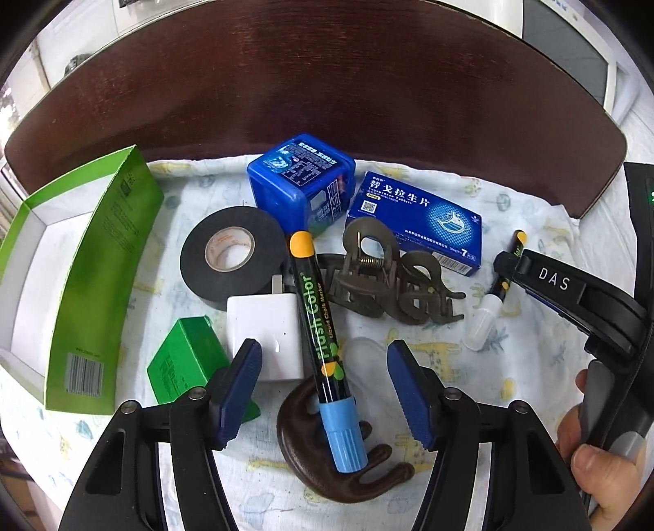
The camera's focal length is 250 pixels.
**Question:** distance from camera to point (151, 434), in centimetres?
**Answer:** 5.8 centimetres.

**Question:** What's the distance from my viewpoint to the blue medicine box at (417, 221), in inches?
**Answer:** 6.8 inches.

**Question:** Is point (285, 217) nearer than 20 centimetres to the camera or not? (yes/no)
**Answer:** Yes.

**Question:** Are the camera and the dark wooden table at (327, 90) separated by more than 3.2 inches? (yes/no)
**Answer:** Yes.

